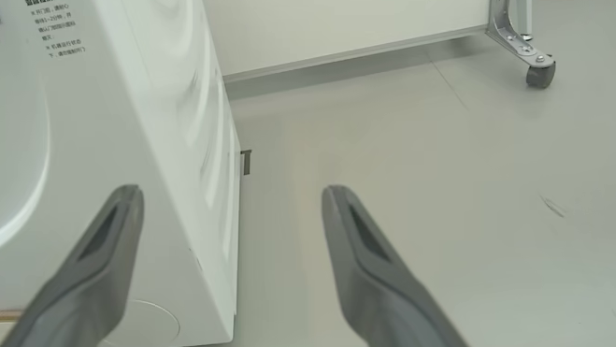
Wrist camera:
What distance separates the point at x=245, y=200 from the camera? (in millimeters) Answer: about 791 mm
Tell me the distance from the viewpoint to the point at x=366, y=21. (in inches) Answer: about 38.5 in
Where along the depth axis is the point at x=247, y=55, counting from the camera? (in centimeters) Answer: about 98.3 cm
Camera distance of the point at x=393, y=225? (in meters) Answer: about 0.710 m
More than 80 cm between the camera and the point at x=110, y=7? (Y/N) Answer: N
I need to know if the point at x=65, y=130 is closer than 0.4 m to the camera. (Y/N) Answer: Y
